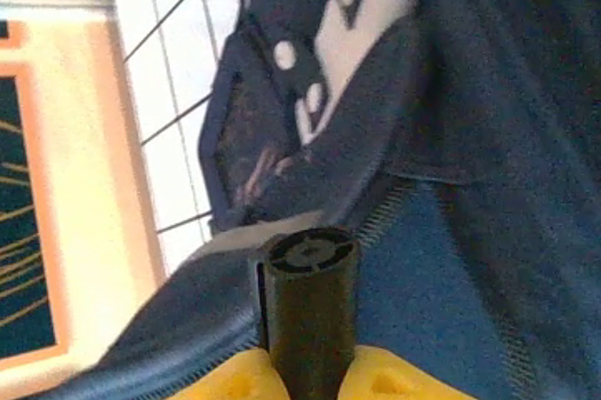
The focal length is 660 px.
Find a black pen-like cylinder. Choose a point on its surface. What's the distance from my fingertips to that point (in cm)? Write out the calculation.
Where the fingertips would meet: pixel (313, 393), depth ≈ 9.3 cm
Black pen-like cylinder: pixel (303, 295), depth ≈ 7.9 cm
Forward = object depth - fingertip depth = 7.9 - 9.3 = -1.4 cm
Right of the fingertips ≈ -0.2 cm
Down from the fingertips ≈ -1.7 cm
Total distance = sqrt(forward^2 + right^2 + down^2) = sqrt((-1.4)^2 + (-0.2)^2 + (-1.7)^2) = 2.2 cm
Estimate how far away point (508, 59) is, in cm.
18.0
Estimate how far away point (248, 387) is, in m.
0.080
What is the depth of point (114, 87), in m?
0.806
